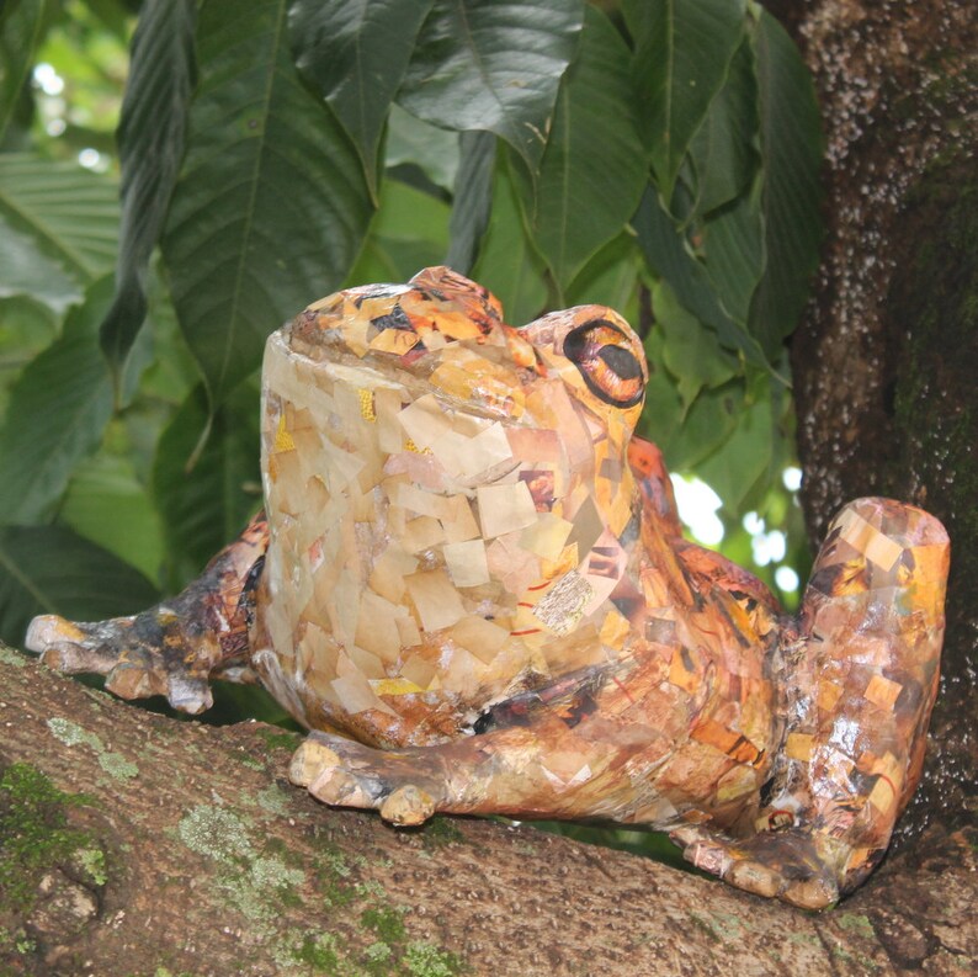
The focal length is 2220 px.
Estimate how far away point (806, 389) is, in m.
1.098
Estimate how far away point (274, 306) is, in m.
0.986
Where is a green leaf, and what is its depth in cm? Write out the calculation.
Location: (785, 184)
Edge pixels: (772, 354), (782, 28)
Apparent span = √((782 - 772)² + (354 - 28)²) = 326 px
Actual span ≈ 15.5 cm
Depth = focal length × actual span / apparent span = 2220 × 15.5 / 326 = 105.6 cm
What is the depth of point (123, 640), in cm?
87.4
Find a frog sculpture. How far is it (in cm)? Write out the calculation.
Location: (538, 606)
Edge pixels: (267, 495), (920, 754)
Apparent span = √((920 - 267)² + (754 - 495)²) = 702 px
Actual span ≈ 26.1 cm
Depth = focal length × actual span / apparent span = 2220 × 26.1 / 702 = 82.5 cm
